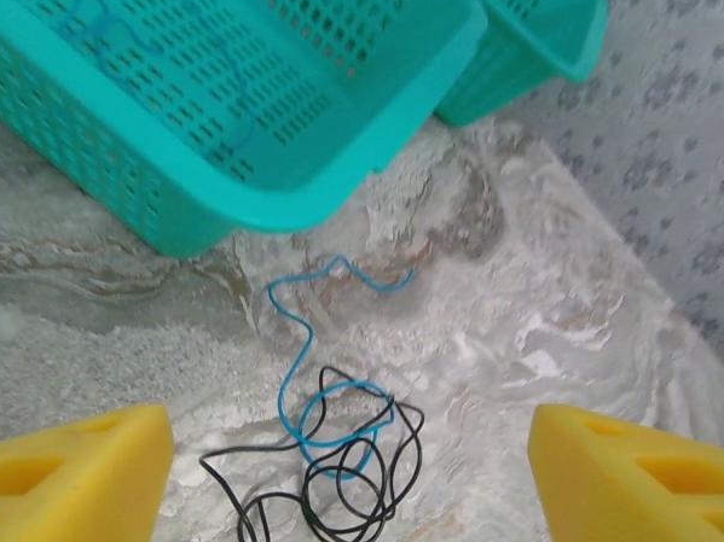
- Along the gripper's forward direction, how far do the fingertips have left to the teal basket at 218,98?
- 23.4 cm.
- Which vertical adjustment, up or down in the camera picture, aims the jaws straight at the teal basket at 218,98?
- Up.
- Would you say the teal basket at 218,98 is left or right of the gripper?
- Left.
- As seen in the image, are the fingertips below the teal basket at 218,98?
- Yes.
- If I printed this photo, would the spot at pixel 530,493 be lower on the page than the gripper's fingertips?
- Yes.
